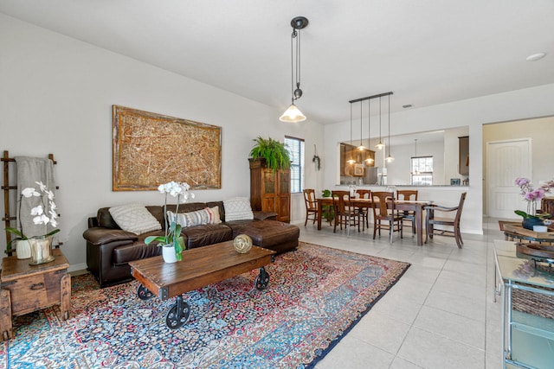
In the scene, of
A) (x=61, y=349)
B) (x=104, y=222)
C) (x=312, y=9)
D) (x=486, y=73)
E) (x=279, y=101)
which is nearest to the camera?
(x=61, y=349)

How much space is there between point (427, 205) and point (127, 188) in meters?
5.17

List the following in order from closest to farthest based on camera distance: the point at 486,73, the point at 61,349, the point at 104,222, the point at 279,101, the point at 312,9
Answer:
1. the point at 61,349
2. the point at 312,9
3. the point at 104,222
4. the point at 486,73
5. the point at 279,101

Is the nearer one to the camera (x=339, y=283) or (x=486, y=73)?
(x=339, y=283)

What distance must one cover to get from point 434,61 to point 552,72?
7.25 feet

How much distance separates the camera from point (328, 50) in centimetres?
332

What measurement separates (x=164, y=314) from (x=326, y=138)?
21.8ft

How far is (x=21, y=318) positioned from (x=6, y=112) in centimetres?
221

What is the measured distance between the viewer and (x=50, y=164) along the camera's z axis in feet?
9.36

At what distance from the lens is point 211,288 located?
261 centimetres

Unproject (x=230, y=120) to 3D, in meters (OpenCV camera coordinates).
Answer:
(-0.96, -1.33, 5.00)

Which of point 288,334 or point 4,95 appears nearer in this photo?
point 288,334

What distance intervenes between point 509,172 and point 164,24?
898 centimetres

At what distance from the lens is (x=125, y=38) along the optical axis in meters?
3.10

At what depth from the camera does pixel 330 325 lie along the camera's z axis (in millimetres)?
1936

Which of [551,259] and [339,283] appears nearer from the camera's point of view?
[551,259]

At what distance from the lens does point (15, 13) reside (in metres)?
2.65

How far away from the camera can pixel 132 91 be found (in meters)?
3.62

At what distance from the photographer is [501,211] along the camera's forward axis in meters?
7.02

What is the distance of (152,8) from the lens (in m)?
2.54

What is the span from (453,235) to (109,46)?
21.7ft

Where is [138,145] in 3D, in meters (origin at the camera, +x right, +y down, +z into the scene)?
(-2.10, -0.59, 3.65)

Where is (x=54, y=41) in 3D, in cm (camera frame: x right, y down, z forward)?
(-275, -177, 299)
